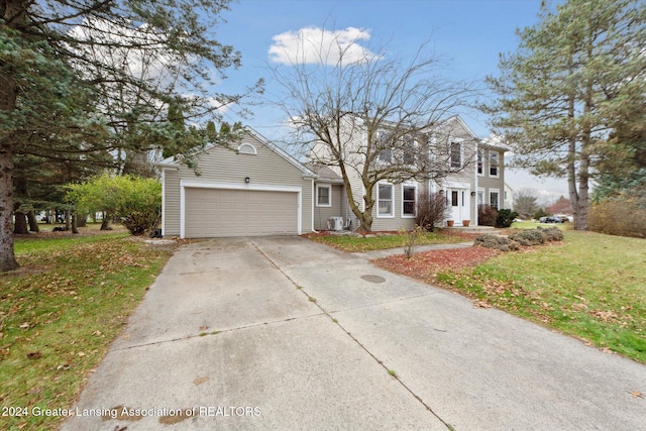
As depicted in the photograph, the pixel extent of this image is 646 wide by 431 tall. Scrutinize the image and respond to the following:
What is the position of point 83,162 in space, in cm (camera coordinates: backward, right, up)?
(-620, -579, 129)

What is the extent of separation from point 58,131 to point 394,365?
248 inches

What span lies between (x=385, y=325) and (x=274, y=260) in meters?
4.12

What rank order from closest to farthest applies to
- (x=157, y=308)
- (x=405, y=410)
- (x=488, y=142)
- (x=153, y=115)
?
1. (x=405, y=410)
2. (x=157, y=308)
3. (x=153, y=115)
4. (x=488, y=142)

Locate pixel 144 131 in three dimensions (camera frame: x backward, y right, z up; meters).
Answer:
(-4.56, -3.16, 1.49)

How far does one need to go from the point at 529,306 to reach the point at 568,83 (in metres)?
11.8

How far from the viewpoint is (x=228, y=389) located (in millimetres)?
2209

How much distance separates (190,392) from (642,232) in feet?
60.2

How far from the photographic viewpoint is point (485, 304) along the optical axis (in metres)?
4.25

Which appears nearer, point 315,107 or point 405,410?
point 405,410

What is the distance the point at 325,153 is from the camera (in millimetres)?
15297

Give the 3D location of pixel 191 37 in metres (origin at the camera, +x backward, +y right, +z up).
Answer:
(-6.04, -3.09, 4.17)

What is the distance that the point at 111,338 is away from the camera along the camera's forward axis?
3033 mm

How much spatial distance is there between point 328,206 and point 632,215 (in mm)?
14239

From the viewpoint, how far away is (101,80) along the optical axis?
18.8 ft

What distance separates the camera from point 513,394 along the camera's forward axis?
2.17m

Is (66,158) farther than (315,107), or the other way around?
(315,107)

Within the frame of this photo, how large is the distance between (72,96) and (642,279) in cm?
1058

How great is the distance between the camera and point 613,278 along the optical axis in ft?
17.5

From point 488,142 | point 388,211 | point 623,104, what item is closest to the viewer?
point 623,104

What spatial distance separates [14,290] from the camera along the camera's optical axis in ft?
13.8

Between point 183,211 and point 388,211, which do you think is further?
point 388,211

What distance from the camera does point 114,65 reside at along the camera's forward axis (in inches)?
243
